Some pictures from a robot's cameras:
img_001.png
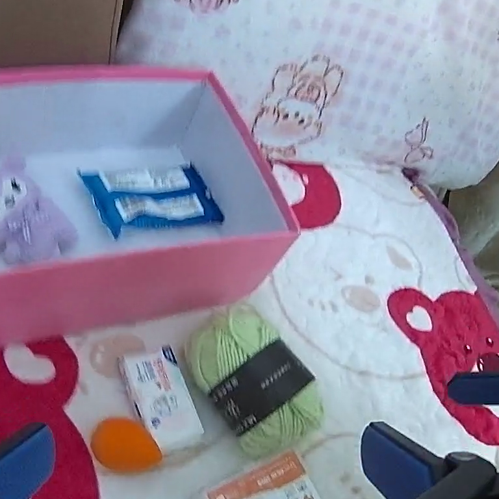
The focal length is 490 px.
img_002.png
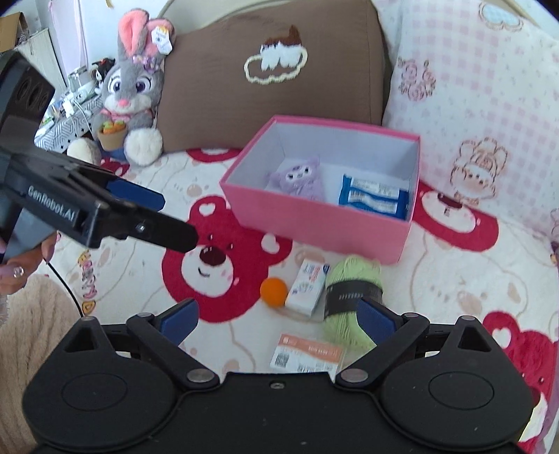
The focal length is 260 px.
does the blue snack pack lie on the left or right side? right
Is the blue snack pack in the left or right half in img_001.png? left
